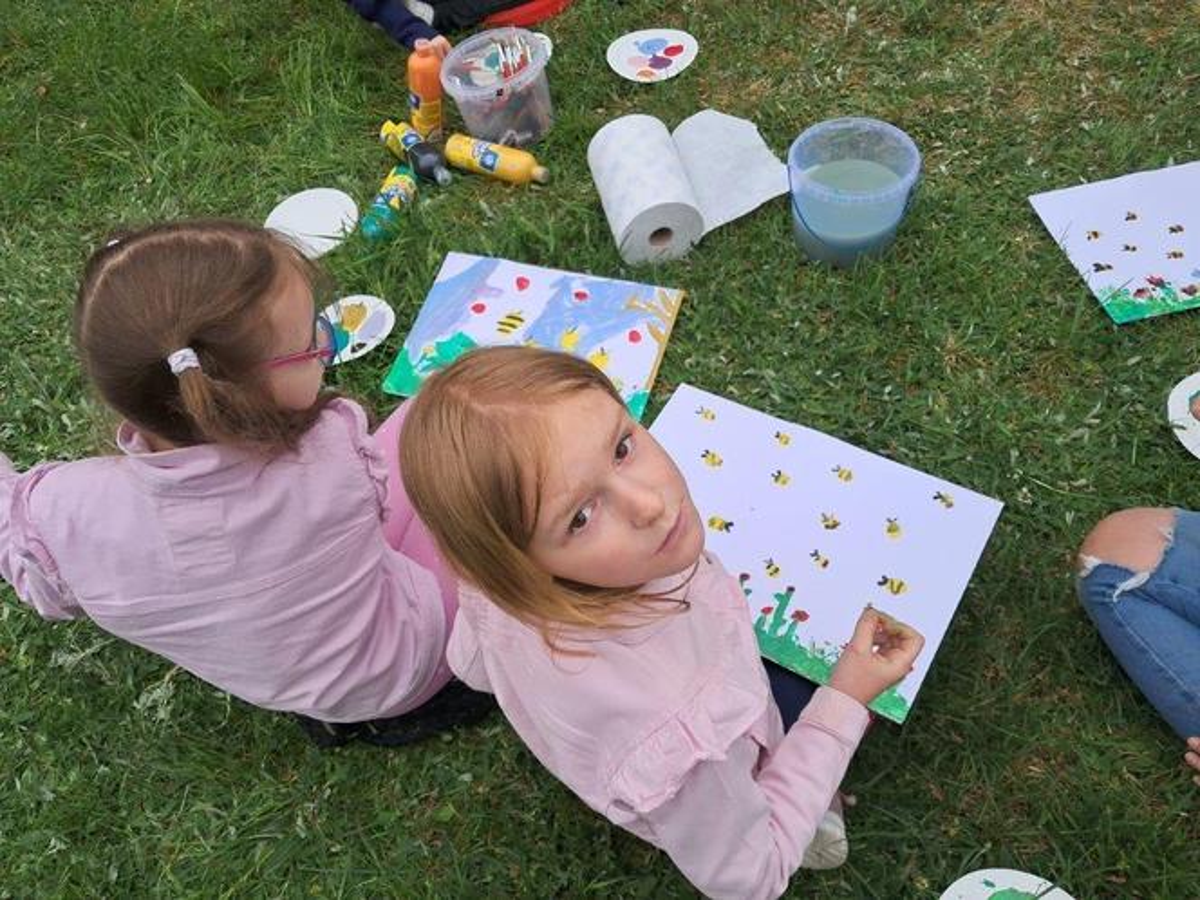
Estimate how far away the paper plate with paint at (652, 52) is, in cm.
244.3
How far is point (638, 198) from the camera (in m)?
2.04
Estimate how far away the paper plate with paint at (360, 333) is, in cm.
209.4
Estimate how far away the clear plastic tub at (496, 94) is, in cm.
227.5
